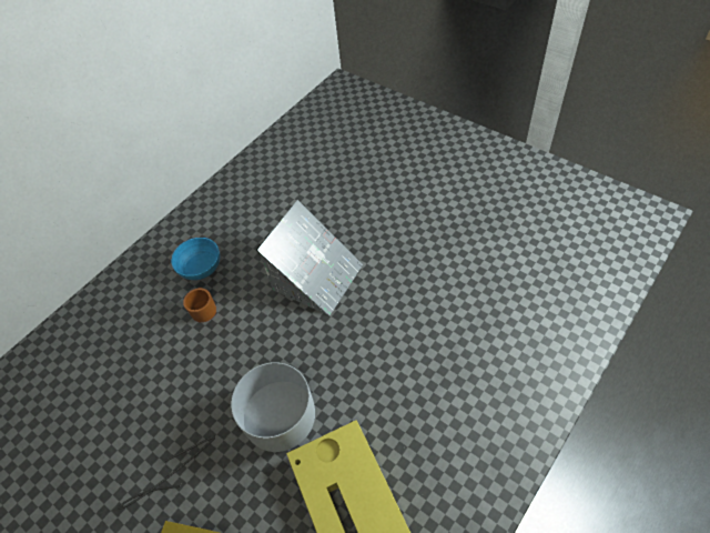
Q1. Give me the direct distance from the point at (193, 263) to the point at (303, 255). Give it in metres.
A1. 0.248 metres

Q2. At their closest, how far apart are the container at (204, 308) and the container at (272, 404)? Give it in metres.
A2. 0.176 metres

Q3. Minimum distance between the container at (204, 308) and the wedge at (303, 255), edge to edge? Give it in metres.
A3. 0.110 metres

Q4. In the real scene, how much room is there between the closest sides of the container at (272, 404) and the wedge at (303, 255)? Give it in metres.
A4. 0.142 metres

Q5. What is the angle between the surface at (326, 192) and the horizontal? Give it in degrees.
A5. 0°

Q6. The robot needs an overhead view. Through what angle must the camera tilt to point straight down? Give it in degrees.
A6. 36°

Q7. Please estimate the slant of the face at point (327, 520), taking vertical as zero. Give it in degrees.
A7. 90°

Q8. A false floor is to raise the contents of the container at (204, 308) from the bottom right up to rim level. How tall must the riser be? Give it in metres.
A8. 0.036 metres

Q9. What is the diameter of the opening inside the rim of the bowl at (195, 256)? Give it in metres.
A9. 0.088 metres

